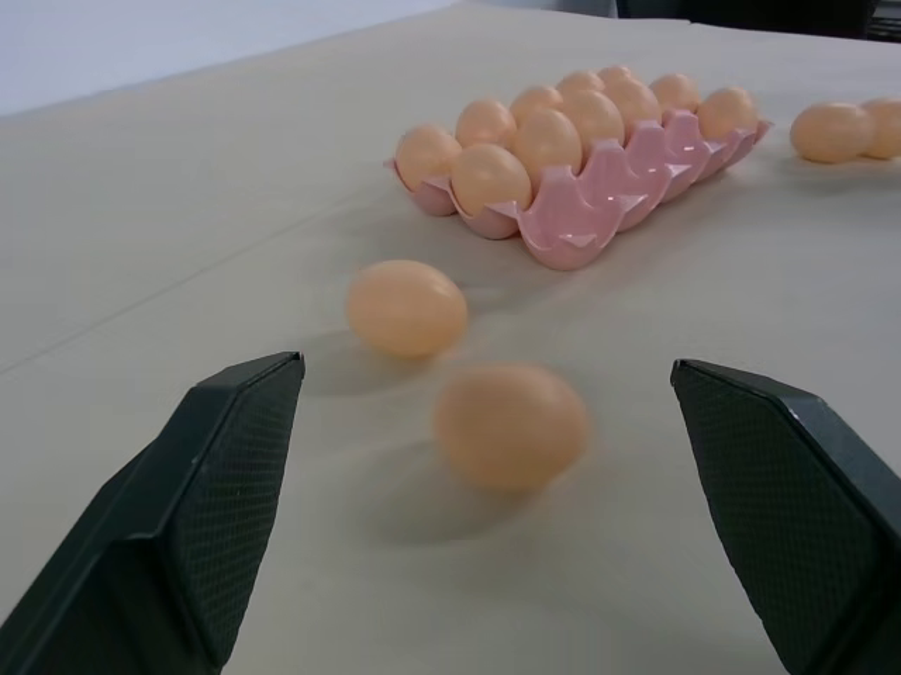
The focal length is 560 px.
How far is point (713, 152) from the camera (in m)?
0.309
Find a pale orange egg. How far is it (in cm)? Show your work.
Location: (486, 172)
Endpoints: (451, 183), (527, 173)
Apparent size = √((527 - 451)² + (183 - 173)²) = 77 px
True size ≈ 3.7 cm
Distance = focal length · true size / apparent size = 560 · 3.7 / 77 = 26.9 cm
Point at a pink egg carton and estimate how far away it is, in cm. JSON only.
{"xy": [573, 217], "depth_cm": 25.7}
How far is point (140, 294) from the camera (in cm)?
26.2
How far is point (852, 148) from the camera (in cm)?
34.4
